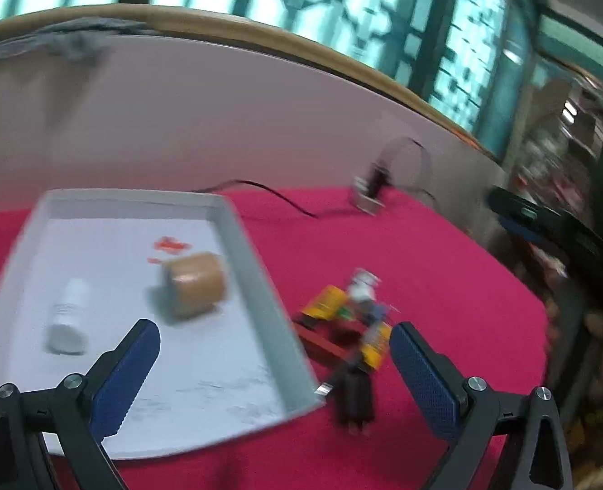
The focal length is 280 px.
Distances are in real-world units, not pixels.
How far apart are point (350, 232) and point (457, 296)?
223 mm

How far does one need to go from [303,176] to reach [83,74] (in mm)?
444

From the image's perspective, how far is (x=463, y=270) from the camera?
1.671ft

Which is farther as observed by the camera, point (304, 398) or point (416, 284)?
point (416, 284)

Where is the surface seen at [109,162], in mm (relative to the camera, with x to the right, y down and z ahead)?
(-267, -119, 313)

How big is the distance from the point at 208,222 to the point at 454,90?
1.489 m

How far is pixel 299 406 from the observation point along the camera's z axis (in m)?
0.193

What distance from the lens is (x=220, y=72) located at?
0.338 metres

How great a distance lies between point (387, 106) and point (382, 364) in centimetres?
57.5

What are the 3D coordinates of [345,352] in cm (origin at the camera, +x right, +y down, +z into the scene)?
(4.3, 10.1, 24.9)

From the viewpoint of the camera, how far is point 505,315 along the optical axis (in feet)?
1.380

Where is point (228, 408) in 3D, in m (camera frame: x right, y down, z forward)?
(-0.052, 0.124, 0.179)

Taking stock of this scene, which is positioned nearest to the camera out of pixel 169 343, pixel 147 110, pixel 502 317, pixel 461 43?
pixel 169 343

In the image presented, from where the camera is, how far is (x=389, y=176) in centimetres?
54.6

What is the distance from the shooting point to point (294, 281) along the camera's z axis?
33.3cm

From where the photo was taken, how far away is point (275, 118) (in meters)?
0.442

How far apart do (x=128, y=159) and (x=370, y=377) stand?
40.7 cm

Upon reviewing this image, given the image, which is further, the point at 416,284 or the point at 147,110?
the point at 416,284

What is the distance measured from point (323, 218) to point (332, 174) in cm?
16.2

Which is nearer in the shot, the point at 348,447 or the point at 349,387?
the point at 348,447

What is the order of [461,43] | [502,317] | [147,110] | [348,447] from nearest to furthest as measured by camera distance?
[348,447] < [147,110] < [502,317] < [461,43]

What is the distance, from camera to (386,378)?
25.0cm

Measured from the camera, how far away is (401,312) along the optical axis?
34.5 cm
